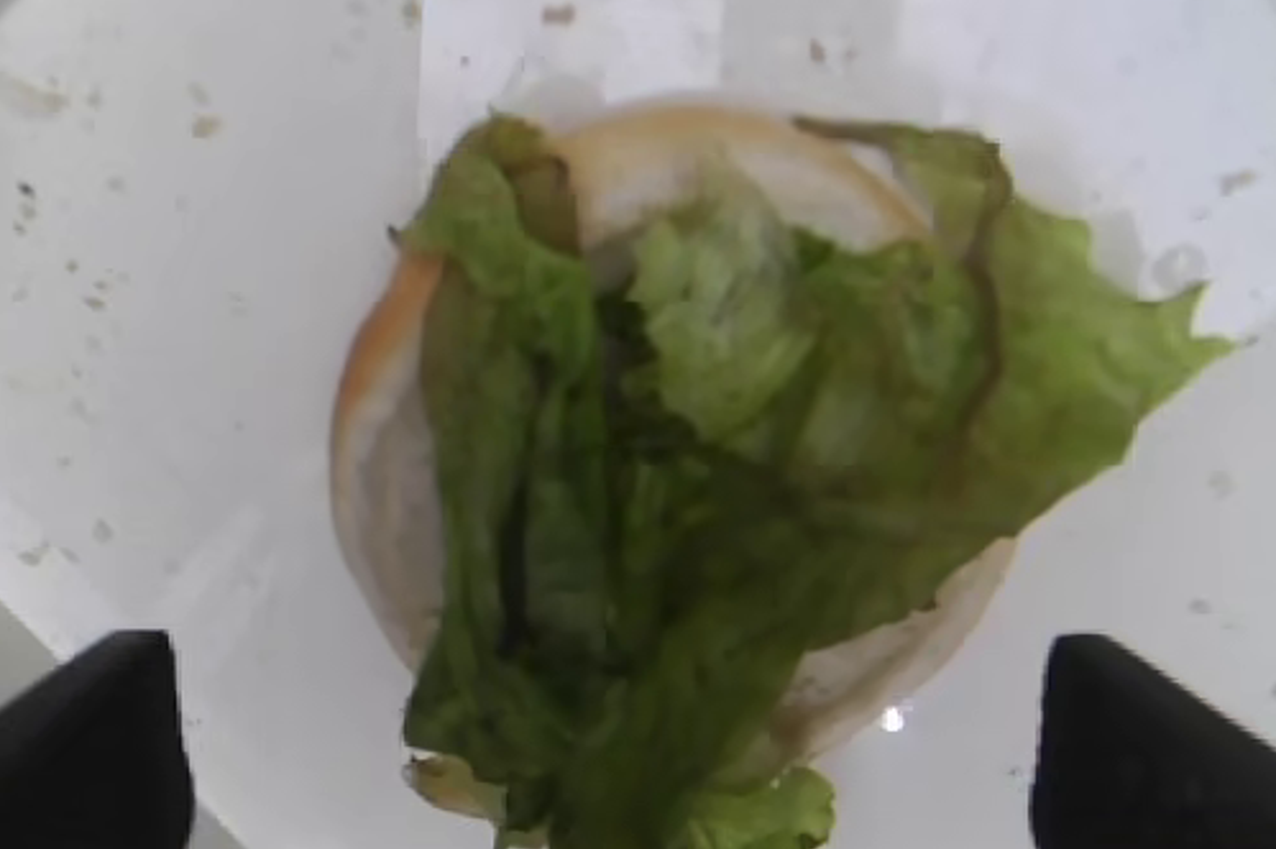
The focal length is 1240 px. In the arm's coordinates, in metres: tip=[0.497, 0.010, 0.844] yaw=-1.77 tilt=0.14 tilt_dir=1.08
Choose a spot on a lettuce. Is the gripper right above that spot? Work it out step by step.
Lettuce: pixel (732, 553)
Where the gripper would land: (640, 602)
Gap right in the picture ≈ 0.010 m
Gap up in the picture ≈ 0.006 m
Picture right, in the arm's axes = (cos(yaw), sin(yaw)) = (cos(-1.77), sin(-1.77)) = (-0.198, -0.980)
Picture up, in the arm's axes = (-sin(yaw), cos(yaw)) = (0.980, -0.198)
Move = gap right × picture right + gap up × picture up = 0.010 × (-0.198, -0.980) + 0.006 × (0.980, -0.198) = (0.004, -0.011) m
New position = tip + move = (0.497, 0.010) + (0.004, -0.011) = (0.501, -0.001) m
Distance to move = √(0.004² + (-0.011)²) = 0.012 m
Lined up (within 0.02 m)? 0.012 < 0.02, so yes
